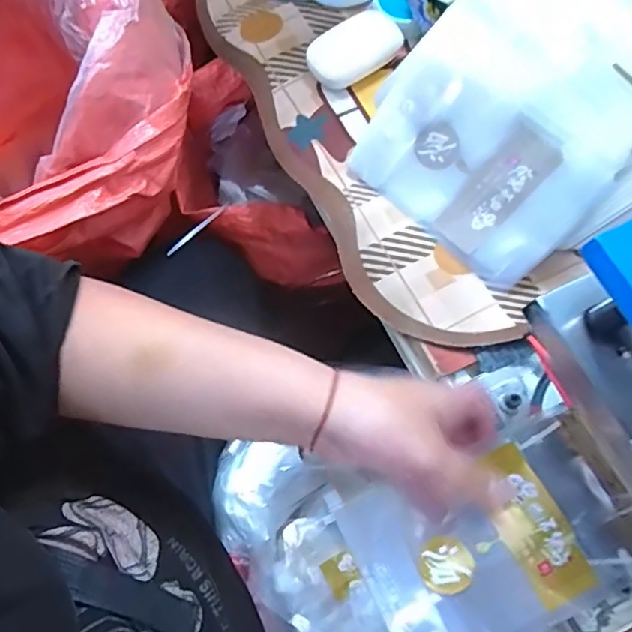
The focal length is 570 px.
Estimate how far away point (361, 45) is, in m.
0.537
